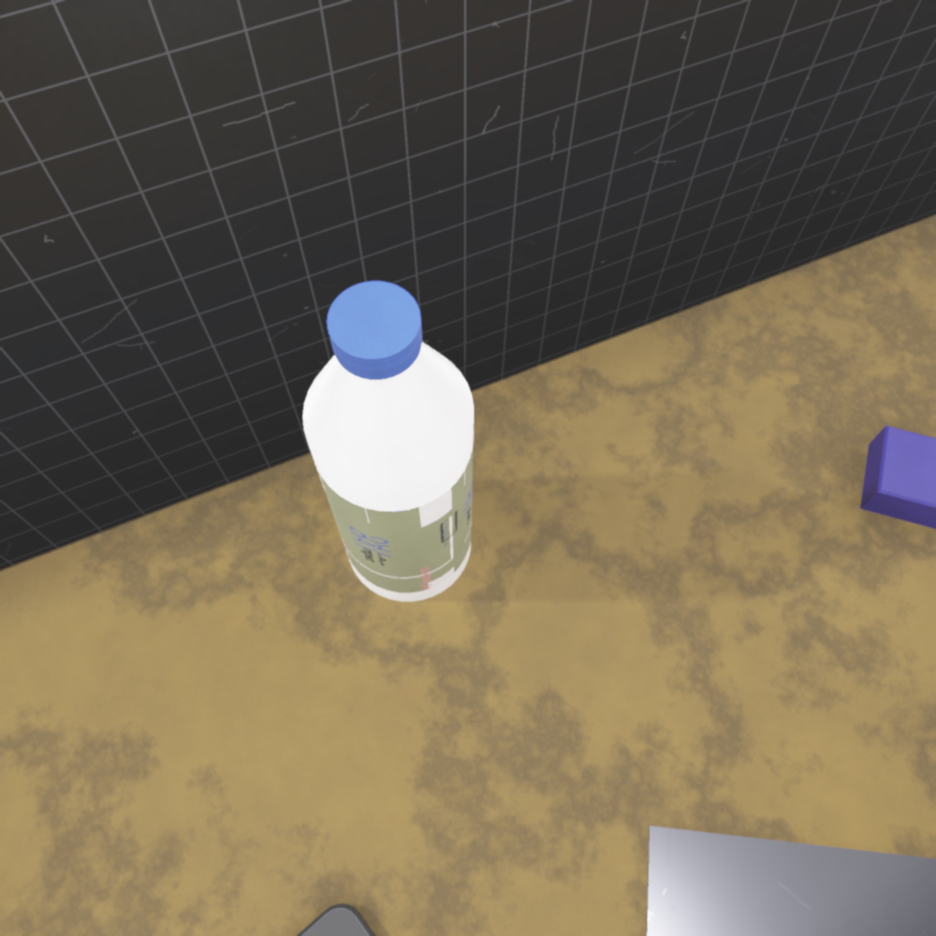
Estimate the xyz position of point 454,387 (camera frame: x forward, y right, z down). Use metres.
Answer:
(0.333, -0.005, -0.030)

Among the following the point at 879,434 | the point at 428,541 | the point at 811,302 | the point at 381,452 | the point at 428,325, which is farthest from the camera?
the point at 428,325

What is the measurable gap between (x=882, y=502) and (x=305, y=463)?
1.012ft

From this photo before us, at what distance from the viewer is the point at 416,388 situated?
1.015 ft

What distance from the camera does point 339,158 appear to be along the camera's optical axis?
47.5cm

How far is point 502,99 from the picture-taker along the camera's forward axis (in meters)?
0.487

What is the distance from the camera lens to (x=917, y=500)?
0.459 m

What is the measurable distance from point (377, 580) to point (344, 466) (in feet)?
0.405

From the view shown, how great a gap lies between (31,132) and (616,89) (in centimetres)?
31.3

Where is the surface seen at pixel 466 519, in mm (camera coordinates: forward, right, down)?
(412, -1, 24)

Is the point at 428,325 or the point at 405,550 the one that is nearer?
the point at 405,550

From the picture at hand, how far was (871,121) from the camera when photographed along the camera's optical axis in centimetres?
66.0

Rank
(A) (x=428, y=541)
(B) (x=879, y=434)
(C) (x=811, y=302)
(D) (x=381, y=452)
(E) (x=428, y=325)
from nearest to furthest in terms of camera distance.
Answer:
(D) (x=381, y=452), (A) (x=428, y=541), (B) (x=879, y=434), (C) (x=811, y=302), (E) (x=428, y=325)

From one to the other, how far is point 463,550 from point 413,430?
0.137 m

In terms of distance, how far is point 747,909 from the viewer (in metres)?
0.400

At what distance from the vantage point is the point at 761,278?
31.80 inches

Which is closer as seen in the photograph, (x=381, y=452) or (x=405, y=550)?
(x=381, y=452)

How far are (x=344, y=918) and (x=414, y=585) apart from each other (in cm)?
15.0

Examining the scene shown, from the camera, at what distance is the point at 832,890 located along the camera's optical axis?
0.404m

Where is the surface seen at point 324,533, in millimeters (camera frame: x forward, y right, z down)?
(476, -76, 35)

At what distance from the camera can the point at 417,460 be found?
32.6cm

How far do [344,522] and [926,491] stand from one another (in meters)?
0.299

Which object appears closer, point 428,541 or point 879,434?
point 428,541
